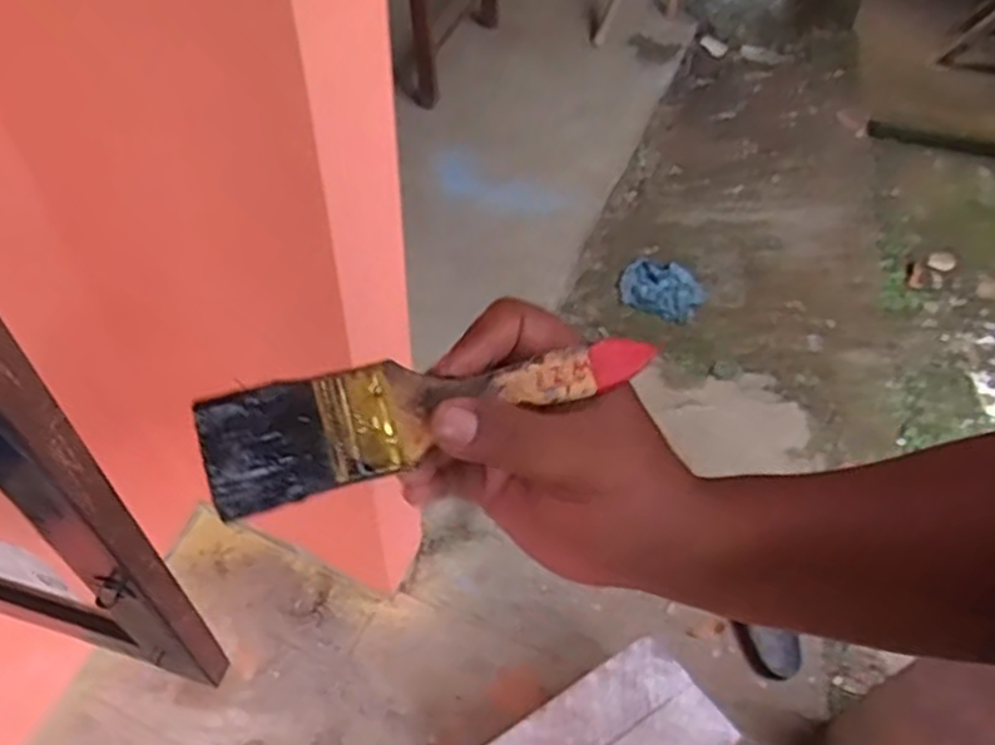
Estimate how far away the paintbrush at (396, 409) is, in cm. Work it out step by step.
Edge pixels: (204, 464), (656, 350)
Real size across the line of sight: about 17.7 cm
Apparent size = sqrt((656 - 204)^2 + (464 - 350)^2) = 466 px
Focal length: about 820 px
Depth = focal length * real size / apparent size = 820 * 17.7 / 466 = 31.1 cm
